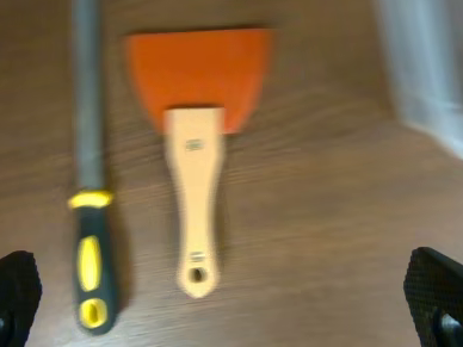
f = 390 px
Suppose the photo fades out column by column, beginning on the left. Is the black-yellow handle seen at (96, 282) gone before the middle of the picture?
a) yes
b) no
a

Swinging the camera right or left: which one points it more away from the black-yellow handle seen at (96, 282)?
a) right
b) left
a

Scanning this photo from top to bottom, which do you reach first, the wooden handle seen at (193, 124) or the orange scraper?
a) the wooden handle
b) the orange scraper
b

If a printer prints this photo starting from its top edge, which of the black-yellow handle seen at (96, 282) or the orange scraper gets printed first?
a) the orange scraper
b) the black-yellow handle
a

